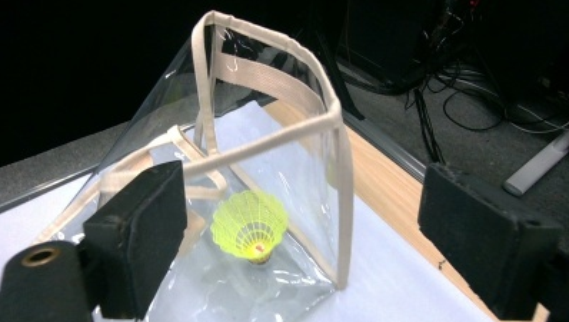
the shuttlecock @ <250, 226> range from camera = 0.27 m
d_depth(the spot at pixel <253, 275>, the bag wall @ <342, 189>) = 0.11 m
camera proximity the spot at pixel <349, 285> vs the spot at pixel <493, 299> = the spot at pixel <493, 299>
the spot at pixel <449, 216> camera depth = 0.08 m
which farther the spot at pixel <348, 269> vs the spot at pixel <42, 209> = the spot at pixel <42, 209>
